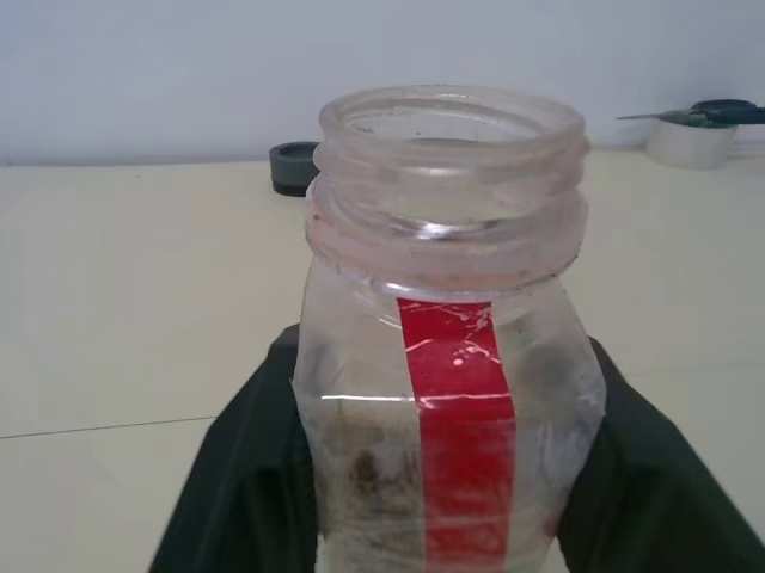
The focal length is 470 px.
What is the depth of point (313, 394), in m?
0.06
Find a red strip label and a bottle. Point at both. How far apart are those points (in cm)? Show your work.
Red strip label: pixel (466, 408), depth ≈ 5.9 cm
Bottle: pixel (450, 388), depth ≈ 6.1 cm
Gap across the image ≈ 0.3 cm
Depth gap = 6.1 - 5.9 = 0.2 cm
Distance = √(gap across the image² + depth gap²) = √(0.3² + 0.2²) = 0.4 cm
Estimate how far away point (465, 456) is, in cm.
6.0
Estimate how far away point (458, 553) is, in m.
0.07
